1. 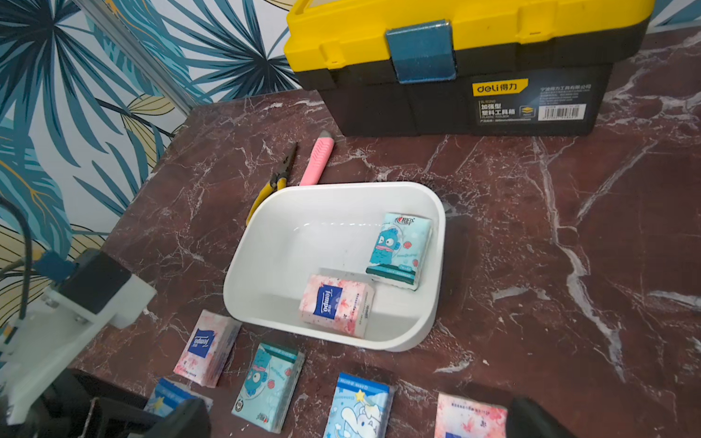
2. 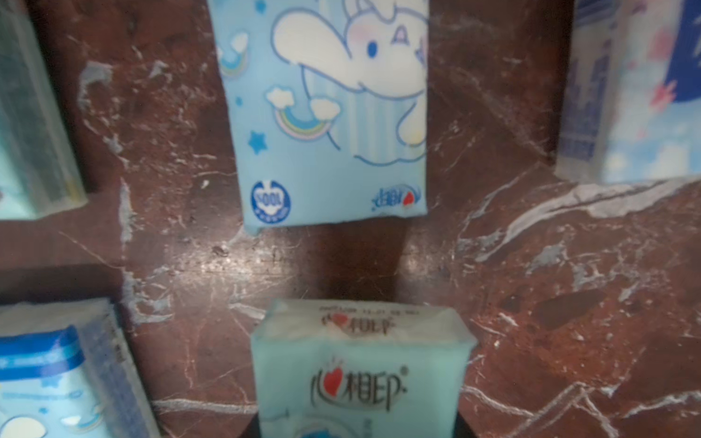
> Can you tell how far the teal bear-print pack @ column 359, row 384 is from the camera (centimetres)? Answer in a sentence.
In camera coordinates, the teal bear-print pack @ column 359, row 384 has a depth of 6.9 centimetres.
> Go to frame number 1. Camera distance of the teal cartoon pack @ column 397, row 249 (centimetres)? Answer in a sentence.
As far as I can tell, the teal cartoon pack @ column 397, row 249 is 33.8 centimetres from the camera.
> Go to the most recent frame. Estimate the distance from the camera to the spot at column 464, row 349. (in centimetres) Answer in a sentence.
The range from the camera to the spot at column 464, row 349 is 7.0 centimetres.
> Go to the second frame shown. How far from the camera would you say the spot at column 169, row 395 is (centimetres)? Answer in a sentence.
The spot at column 169, row 395 sits 13.7 centimetres from the camera.
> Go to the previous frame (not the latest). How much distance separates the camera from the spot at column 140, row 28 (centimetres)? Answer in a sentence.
The camera is separated from the spot at column 140, row 28 by 70.4 centimetres.
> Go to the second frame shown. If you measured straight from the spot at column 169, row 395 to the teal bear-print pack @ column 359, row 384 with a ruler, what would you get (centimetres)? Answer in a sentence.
The Euclidean distance from the spot at column 169, row 395 to the teal bear-print pack @ column 359, row 384 measures 11.3 centimetres.
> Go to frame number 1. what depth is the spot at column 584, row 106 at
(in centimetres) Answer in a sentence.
The distance between the lens and the spot at column 584, row 106 is 32.2 centimetres.
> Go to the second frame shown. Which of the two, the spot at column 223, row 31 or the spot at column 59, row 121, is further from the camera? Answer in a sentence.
Between the spot at column 223, row 31 and the spot at column 59, row 121, the one lying at greater depth is the spot at column 59, row 121.
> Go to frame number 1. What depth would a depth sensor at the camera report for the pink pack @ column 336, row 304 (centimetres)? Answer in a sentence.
The distance from the camera to the pink pack @ column 336, row 304 comes out to 33.4 centimetres.
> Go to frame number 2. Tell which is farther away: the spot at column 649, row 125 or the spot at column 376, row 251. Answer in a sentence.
Of the spot at column 649, row 125 and the spot at column 376, row 251, the camera is farther from the spot at column 376, row 251.
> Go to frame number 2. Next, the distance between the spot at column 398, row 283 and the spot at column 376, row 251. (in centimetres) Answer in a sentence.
A straight line from the spot at column 398, row 283 to the spot at column 376, row 251 would be 1.6 centimetres long.
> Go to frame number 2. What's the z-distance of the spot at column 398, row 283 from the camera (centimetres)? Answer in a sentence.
The depth of the spot at column 398, row 283 is 12.3 centimetres.
